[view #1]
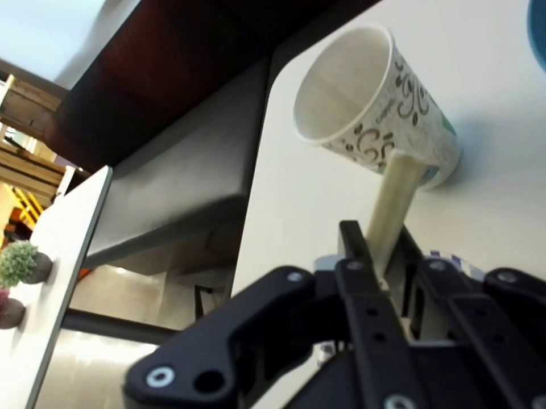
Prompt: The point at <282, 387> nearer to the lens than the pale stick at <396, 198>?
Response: Nope

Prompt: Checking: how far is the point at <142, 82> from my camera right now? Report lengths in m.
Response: About 1.515 metres

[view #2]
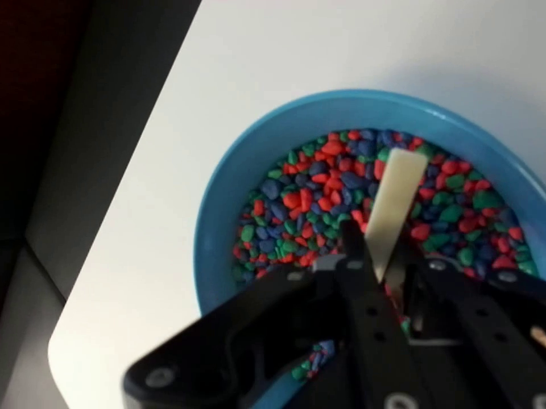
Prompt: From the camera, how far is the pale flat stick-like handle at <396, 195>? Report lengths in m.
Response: About 0.139 metres

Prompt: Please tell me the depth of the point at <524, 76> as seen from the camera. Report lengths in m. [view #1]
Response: About 0.301 metres

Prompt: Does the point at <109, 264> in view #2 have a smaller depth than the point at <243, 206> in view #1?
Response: Yep

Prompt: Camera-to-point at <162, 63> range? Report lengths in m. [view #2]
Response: About 0.706 metres

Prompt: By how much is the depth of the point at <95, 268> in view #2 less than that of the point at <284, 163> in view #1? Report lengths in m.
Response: 0.084 metres

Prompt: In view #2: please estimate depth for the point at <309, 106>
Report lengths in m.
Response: About 0.169 metres

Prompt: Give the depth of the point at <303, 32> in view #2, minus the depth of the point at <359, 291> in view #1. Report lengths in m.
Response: 0.129 metres

